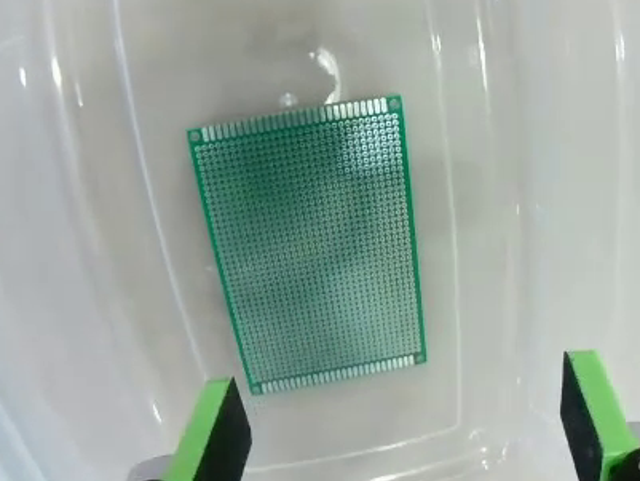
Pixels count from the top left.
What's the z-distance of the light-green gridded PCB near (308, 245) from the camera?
0.231 m
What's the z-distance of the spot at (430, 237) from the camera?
0.236 m
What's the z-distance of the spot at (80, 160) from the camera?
0.209 m
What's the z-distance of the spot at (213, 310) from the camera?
0.239 m
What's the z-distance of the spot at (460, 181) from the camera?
0.228 m
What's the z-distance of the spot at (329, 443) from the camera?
0.272 m
